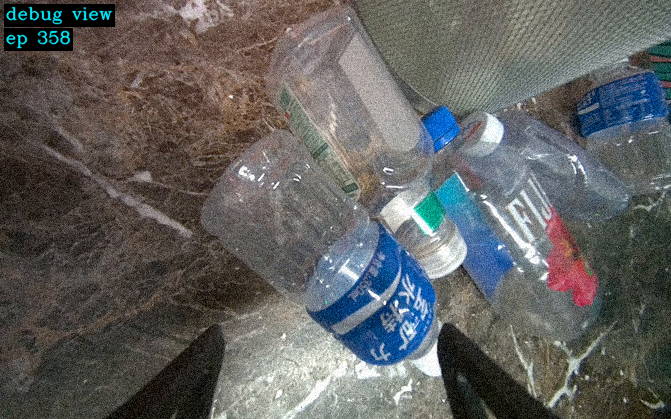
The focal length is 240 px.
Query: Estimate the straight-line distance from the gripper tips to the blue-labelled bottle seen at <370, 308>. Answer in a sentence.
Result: The blue-labelled bottle seen at <370, 308> is 1.0 in away.
